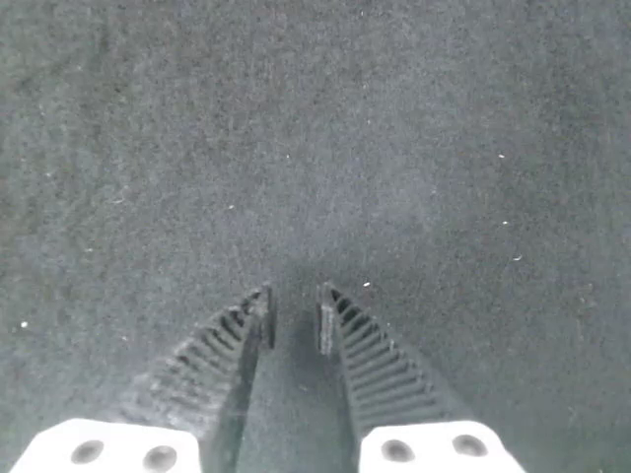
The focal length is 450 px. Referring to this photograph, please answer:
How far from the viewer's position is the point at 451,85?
14.7 cm

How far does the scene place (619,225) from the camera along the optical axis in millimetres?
145

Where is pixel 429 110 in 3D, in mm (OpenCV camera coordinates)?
(39, -39, 146)

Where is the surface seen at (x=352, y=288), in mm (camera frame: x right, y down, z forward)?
(13, 18, 140)

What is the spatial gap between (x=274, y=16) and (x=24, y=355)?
13.1 cm

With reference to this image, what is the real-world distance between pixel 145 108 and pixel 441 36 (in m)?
0.099

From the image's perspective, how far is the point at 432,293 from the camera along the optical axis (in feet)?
0.463

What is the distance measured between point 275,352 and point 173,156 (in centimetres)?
6.9

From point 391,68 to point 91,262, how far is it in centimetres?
11.3

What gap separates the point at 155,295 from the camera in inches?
5.39

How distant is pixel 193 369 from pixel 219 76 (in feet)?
0.310

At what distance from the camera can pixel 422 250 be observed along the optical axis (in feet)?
0.466

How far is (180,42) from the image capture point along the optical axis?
14.4 cm

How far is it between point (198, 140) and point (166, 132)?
0.034 ft

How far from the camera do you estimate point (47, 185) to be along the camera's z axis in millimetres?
138

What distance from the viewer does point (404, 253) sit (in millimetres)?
142

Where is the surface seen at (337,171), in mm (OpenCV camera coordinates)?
(9, -19, 143)

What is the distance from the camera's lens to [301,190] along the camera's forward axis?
0.142m
